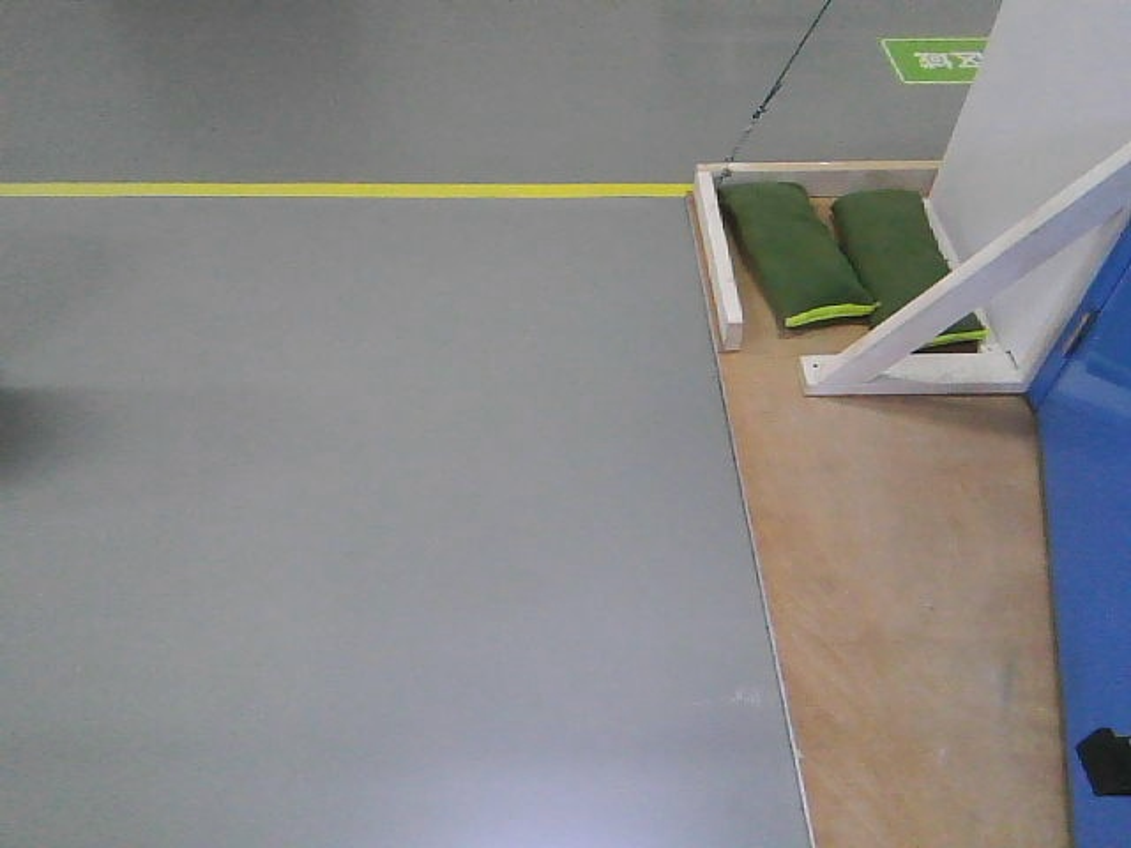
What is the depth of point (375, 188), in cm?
214.2
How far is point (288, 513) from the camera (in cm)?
155.8
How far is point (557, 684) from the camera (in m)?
1.33
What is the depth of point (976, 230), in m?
1.80
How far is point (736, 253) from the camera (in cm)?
191.9
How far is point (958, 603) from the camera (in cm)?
139.9
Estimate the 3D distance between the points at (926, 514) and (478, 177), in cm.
131.4
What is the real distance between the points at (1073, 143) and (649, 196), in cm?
94.4
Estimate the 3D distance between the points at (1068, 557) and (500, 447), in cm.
95.5
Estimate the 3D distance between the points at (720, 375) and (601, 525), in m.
0.42
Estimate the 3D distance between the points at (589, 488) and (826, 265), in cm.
70.6
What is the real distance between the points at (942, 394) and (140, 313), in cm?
168.7
